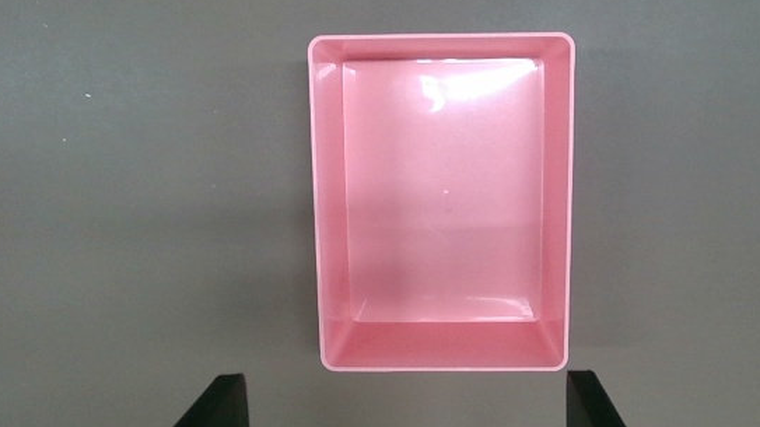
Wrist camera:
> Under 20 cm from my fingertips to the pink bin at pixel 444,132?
no
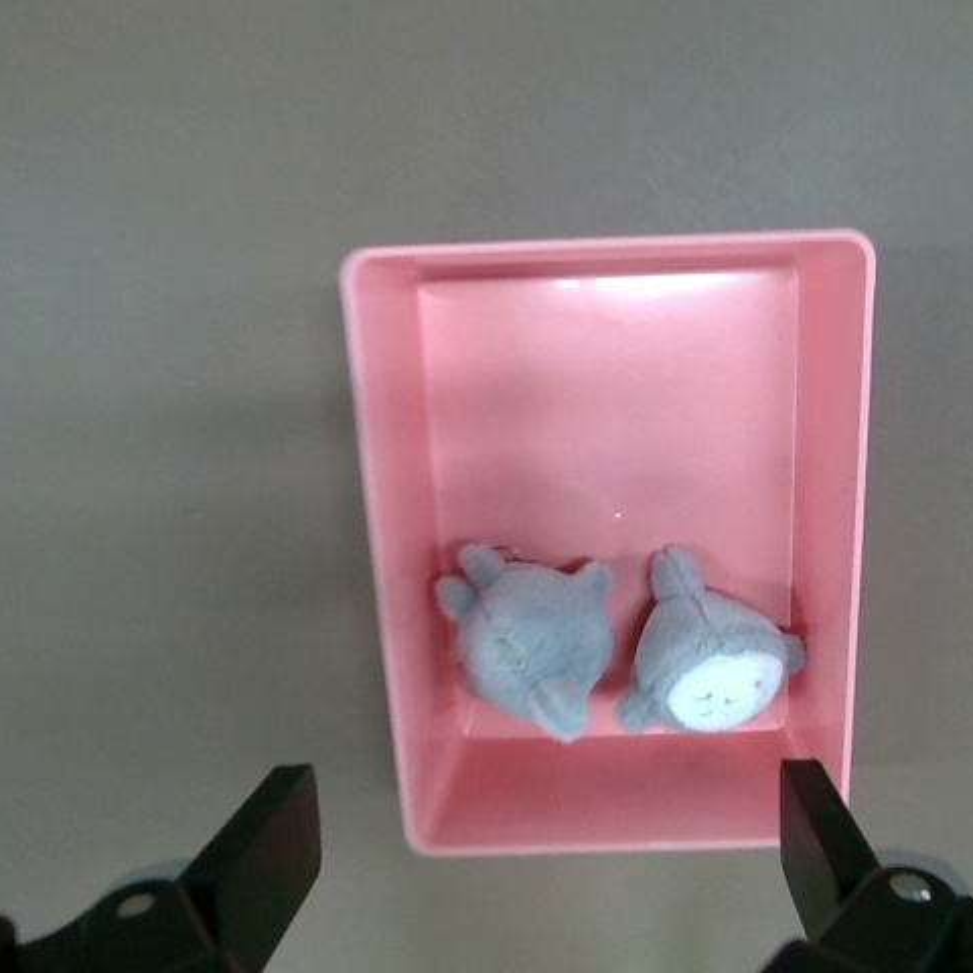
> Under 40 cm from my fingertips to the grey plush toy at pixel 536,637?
yes
